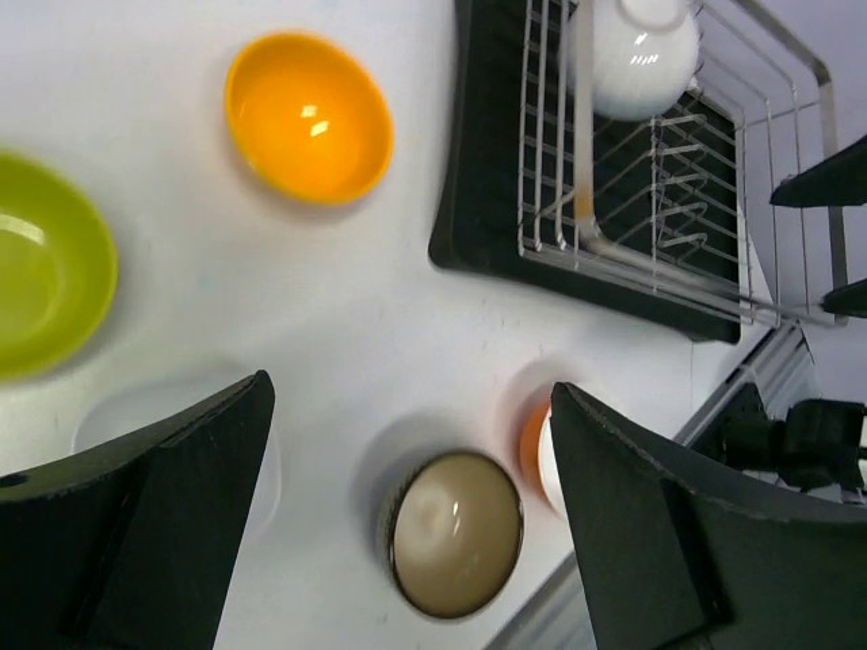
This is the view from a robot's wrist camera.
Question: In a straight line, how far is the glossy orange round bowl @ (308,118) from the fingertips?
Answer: Close to 28.7 centimetres.

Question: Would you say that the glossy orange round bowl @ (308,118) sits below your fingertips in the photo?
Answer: No.

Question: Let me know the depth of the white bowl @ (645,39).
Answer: That's 40.7 centimetres.

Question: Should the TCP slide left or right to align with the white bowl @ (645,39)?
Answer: For the white bowl @ (645,39), it's right.

